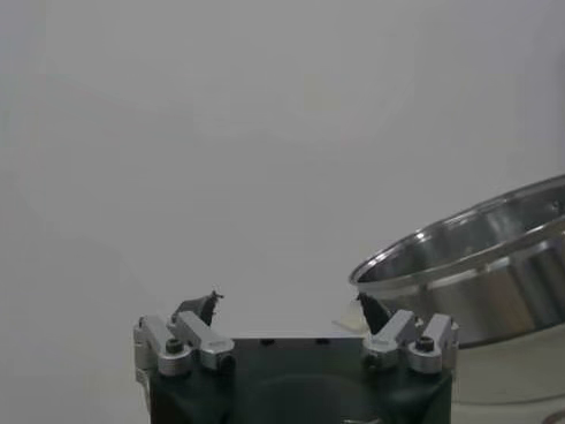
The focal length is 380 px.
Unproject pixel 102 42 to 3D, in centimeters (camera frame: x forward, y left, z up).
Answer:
(70.8, 34.3, 32.4)

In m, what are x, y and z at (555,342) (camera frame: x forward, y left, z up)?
(0.295, -0.209, -0.100)

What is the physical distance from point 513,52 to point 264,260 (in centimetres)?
78.6

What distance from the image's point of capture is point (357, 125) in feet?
2.64

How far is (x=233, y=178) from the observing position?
2.410 feet

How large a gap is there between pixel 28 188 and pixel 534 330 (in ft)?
2.49

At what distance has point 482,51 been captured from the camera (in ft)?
2.97

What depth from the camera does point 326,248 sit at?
2.476 feet

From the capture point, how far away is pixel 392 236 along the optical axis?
78.6 centimetres

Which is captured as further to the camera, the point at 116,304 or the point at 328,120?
the point at 328,120

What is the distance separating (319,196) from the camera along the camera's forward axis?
76.6cm

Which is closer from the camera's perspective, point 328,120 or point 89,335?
point 89,335

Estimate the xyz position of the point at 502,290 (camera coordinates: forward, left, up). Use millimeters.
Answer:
(296, -169, -61)

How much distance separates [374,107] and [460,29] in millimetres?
313

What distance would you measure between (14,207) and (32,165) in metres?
0.08

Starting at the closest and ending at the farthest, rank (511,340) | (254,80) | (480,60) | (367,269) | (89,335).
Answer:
(511,340)
(367,269)
(89,335)
(254,80)
(480,60)

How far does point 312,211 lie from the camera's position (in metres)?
0.76

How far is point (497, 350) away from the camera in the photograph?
0.30 meters

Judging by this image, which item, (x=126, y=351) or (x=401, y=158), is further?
(x=401, y=158)

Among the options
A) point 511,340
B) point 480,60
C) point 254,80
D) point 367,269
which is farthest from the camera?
point 480,60

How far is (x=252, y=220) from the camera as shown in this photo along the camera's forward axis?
0.73 meters

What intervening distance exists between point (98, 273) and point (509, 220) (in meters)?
0.66

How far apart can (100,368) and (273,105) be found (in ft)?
1.93
